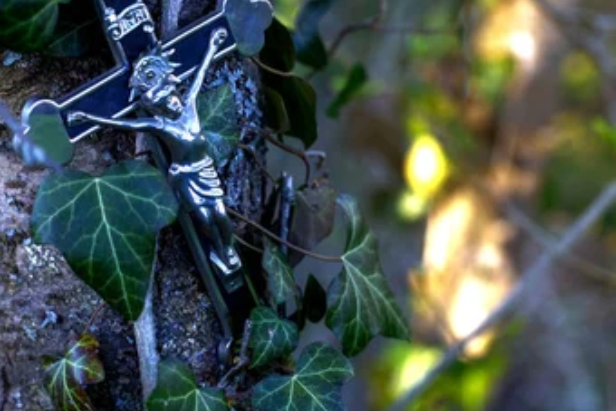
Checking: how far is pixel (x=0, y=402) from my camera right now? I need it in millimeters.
501
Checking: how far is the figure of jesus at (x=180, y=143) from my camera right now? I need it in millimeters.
454
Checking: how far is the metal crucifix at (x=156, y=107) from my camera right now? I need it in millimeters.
449
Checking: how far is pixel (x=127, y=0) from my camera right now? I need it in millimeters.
442
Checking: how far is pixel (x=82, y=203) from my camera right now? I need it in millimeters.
432
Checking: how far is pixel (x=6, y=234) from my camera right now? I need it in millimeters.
478
